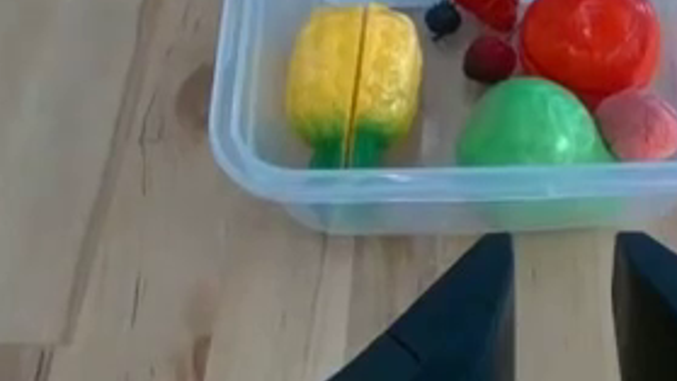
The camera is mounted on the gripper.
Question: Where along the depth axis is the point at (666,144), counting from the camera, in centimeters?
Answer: About 25.0 centimeters.

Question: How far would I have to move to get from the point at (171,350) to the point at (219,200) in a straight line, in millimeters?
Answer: Roughly 53 millimeters in a straight line.

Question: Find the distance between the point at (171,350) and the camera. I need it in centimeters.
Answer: 26.5 centimeters or so.

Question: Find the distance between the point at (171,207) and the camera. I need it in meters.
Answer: 0.289 meters from the camera.

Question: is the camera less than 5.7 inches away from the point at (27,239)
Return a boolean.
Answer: False

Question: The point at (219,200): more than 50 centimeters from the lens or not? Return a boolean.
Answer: False

